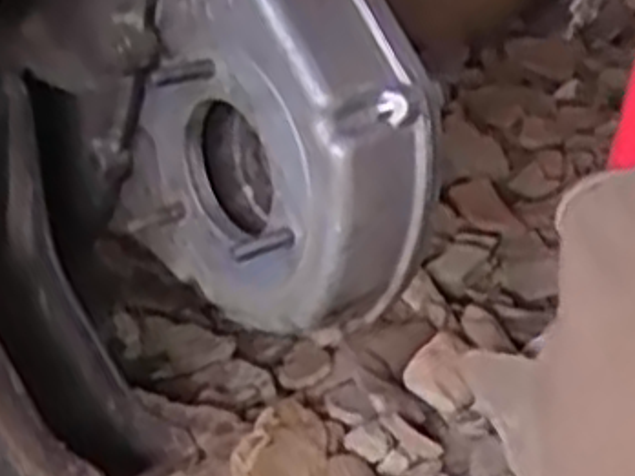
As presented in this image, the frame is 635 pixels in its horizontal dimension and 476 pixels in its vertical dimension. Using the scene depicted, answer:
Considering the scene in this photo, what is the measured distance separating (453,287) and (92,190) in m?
0.359

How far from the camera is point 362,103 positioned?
48.1 cm

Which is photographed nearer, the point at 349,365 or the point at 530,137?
the point at 349,365

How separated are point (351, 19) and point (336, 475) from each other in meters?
0.304

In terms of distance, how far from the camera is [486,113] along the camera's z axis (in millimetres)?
1078

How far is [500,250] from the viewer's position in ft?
3.018

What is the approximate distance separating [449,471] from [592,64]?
58.4 centimetres

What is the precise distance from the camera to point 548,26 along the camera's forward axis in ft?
3.882

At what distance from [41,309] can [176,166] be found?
102mm

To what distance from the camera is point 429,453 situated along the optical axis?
2.392ft

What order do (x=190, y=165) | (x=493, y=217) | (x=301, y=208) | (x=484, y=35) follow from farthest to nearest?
(x=484, y=35), (x=493, y=217), (x=190, y=165), (x=301, y=208)

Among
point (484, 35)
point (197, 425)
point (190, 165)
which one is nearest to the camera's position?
point (190, 165)

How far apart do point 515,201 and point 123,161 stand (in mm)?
474

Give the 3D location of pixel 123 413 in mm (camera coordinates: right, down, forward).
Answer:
(-93, 84, 562)

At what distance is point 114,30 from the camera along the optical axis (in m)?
0.538

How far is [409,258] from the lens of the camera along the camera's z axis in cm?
52.9

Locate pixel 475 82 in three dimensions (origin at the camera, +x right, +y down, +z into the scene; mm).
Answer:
(155, -153, 1129)

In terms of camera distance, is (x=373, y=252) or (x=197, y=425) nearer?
(x=373, y=252)

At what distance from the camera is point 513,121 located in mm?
1077

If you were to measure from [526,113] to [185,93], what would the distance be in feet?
2.051

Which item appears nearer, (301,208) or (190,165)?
(301,208)

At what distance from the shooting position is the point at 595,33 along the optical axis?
1188 millimetres

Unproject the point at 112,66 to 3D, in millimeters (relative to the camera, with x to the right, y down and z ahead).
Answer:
(-96, -80, 548)
